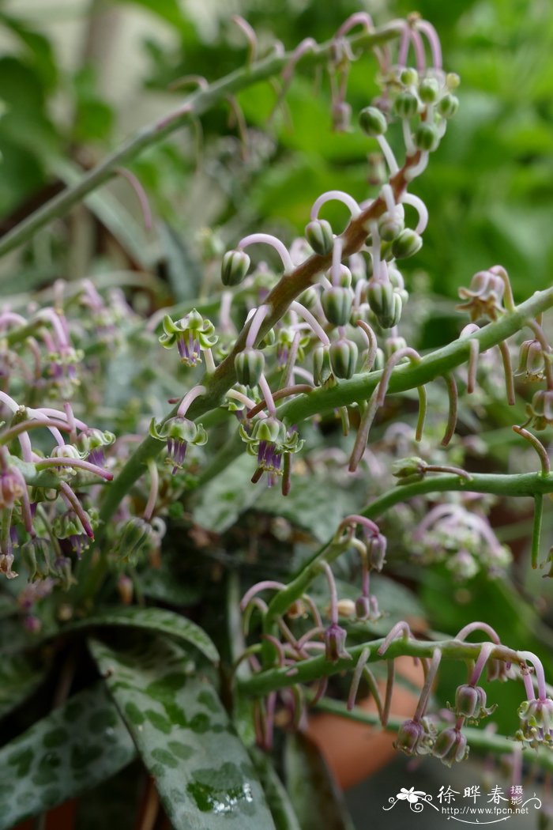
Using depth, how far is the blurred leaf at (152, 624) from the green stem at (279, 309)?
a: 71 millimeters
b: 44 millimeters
b
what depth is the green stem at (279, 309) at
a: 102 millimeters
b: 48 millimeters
a
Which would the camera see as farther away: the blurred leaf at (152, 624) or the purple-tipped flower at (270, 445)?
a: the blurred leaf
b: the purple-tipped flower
a
